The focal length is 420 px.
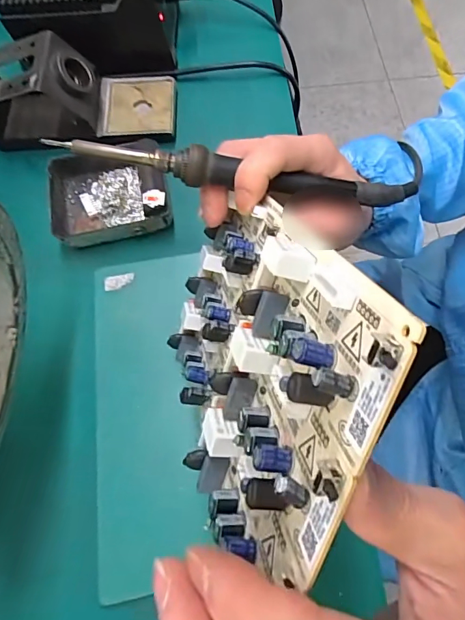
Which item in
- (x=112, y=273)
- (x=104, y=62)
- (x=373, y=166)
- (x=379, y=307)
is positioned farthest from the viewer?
(x=104, y=62)

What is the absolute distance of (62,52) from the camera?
345mm

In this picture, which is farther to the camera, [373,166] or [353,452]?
[373,166]

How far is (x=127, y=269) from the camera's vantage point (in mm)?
356

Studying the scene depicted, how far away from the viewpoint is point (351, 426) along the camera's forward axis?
0.13 metres

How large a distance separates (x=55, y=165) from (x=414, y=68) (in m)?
1.34

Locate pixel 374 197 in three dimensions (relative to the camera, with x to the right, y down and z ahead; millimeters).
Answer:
(84, -67, 235)

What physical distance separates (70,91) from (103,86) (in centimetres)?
5.4

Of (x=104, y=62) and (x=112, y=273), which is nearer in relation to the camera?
(x=112, y=273)

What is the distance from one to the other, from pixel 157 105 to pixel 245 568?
14.93 inches

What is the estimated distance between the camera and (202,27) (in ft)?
1.43

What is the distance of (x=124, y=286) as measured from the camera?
35.4 centimetres

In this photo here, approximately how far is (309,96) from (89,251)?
1133 mm

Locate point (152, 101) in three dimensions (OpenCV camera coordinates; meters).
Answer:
(-0.078, -0.205, 0.395)

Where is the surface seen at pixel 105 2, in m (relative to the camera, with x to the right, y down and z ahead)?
(-0.110, -0.266, 0.339)

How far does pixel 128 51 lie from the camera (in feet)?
1.26

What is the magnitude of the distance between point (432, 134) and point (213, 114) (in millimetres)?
235

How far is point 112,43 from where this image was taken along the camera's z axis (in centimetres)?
37.7

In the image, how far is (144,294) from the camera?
356mm

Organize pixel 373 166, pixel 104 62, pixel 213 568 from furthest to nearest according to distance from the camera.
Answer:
pixel 104 62 > pixel 373 166 > pixel 213 568

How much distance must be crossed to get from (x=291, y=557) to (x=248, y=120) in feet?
1.34

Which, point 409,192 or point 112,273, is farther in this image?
point 112,273

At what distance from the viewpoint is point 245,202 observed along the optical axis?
0.721ft
